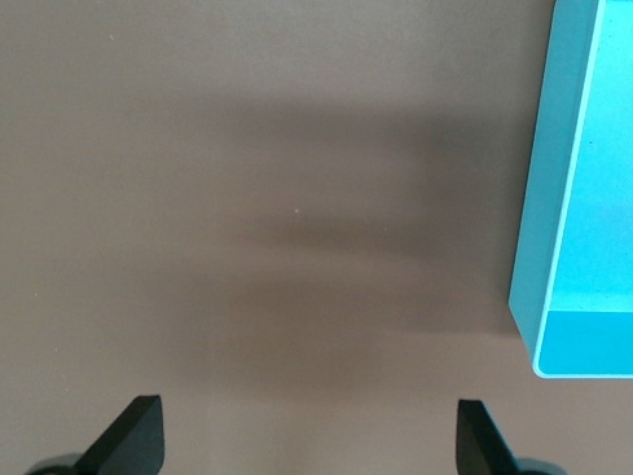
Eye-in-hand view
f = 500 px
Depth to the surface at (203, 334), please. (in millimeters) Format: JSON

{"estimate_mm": 530}

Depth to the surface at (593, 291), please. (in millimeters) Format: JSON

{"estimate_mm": 490}

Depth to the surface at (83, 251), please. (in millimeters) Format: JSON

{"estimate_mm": 503}

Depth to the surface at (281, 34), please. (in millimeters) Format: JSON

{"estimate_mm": 423}

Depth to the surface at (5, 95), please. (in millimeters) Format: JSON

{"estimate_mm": 453}

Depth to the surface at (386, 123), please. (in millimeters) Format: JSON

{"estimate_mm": 445}

